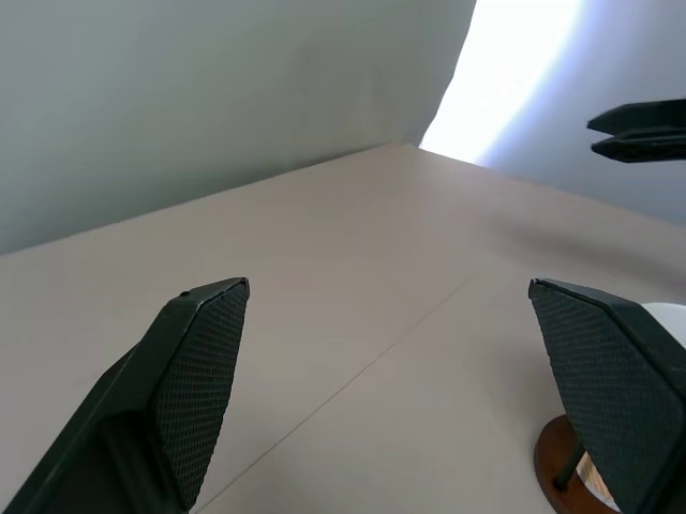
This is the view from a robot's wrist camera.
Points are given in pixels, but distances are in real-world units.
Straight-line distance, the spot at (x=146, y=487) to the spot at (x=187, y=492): 9 mm.
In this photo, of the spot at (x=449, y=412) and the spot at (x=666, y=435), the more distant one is the spot at (x=449, y=412).
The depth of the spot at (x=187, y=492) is 68 mm.
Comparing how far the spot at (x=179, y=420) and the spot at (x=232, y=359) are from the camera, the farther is the spot at (x=232, y=359).
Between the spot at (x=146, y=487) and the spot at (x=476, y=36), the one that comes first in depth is the spot at (x=146, y=487).
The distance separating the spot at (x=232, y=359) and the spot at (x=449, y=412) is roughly 271 mm.
